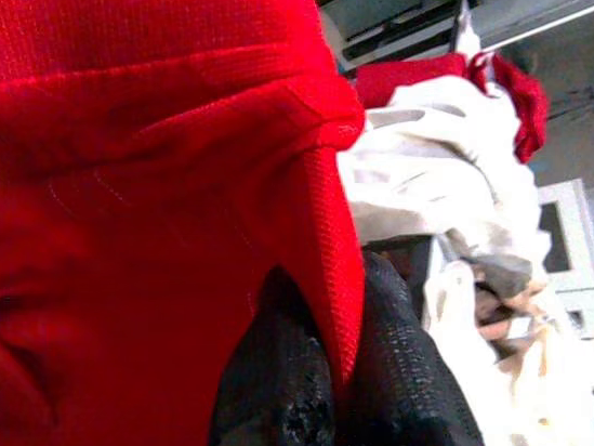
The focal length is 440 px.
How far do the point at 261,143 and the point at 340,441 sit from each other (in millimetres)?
44

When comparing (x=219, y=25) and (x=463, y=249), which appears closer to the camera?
(x=219, y=25)

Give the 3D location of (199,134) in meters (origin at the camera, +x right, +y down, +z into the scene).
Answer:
(-0.016, -0.014, 0.071)

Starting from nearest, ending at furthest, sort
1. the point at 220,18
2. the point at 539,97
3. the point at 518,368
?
the point at 220,18 → the point at 518,368 → the point at 539,97

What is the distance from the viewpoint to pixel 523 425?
349mm

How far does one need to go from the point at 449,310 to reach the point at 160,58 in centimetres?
33.5

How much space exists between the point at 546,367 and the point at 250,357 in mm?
403

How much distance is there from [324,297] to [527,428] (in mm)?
373

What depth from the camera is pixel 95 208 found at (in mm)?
98

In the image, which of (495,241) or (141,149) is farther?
(495,241)

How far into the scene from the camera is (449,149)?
438 mm

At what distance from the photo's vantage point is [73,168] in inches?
3.44

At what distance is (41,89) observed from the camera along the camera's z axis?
72mm

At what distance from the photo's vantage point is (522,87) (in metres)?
0.71

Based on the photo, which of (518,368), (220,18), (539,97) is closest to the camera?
(220,18)

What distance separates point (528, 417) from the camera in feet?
1.16

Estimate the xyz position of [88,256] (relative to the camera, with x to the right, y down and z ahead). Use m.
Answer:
(-0.057, 0.009, 0.117)

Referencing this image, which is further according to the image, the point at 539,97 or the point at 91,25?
the point at 539,97

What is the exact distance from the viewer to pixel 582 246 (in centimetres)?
138.8

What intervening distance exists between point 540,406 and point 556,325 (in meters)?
0.08

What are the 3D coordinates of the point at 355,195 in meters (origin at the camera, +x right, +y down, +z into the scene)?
(0.051, -0.023, 0.381)

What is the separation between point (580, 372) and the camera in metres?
0.40

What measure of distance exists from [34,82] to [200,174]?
0.03m
